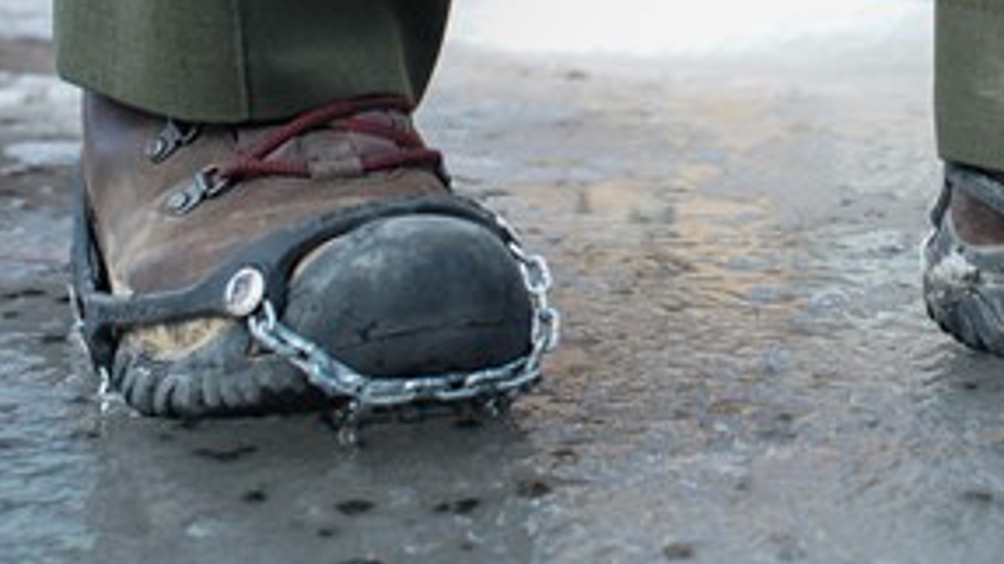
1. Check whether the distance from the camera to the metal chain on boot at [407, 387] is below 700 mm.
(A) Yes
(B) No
(B) No
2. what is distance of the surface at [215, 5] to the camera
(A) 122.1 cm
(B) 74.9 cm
(A) 122.1 cm
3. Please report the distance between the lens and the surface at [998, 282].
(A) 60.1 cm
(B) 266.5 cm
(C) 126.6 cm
(C) 126.6 cm
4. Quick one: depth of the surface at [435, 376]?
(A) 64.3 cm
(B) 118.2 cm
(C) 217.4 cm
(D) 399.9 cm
(B) 118.2 cm
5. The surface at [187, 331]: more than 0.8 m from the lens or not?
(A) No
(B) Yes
(B) Yes
